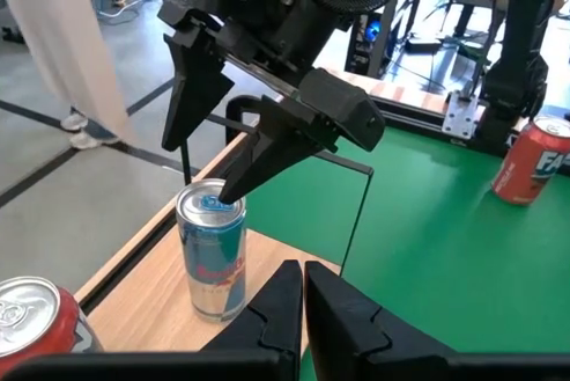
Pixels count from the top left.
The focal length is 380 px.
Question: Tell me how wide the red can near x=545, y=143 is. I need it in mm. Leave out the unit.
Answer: 65

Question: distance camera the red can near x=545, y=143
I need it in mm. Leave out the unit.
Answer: 491

